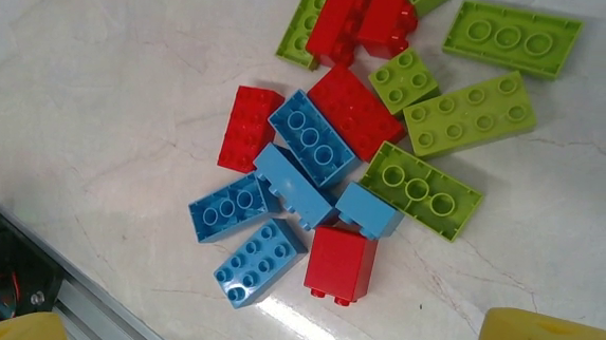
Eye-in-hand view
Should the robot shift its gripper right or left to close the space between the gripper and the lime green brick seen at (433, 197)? right
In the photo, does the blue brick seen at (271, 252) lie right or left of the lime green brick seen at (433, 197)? left
